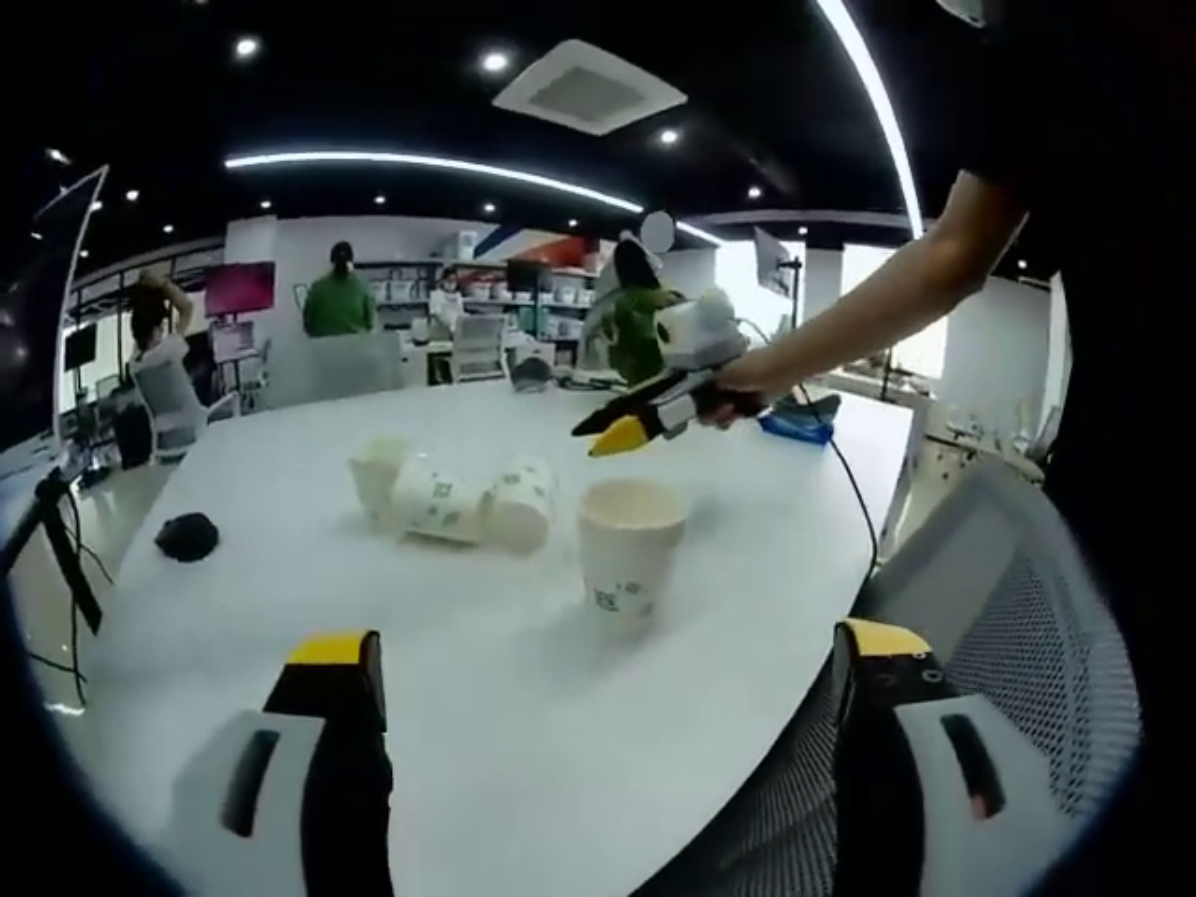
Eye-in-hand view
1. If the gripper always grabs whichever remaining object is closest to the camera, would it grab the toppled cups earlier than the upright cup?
no
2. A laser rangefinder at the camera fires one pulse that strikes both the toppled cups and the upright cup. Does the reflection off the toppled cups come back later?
yes
